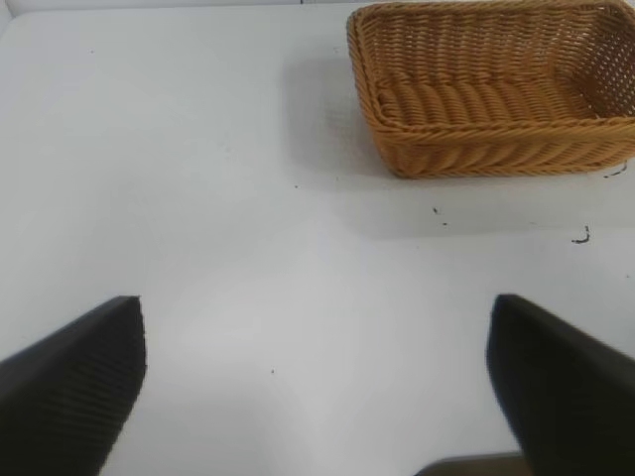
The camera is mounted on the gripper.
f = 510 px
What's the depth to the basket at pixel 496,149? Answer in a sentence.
The photo places the basket at pixel 496,149 at a depth of 44 cm.
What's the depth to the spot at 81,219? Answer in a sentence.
The photo places the spot at 81,219 at a depth of 46 cm.
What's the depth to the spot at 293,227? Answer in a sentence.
The photo places the spot at 293,227 at a depth of 45 cm.
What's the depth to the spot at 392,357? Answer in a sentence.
The photo places the spot at 392,357 at a depth of 38 cm.
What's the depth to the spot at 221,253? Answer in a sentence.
The photo places the spot at 221,253 at a depth of 44 cm.
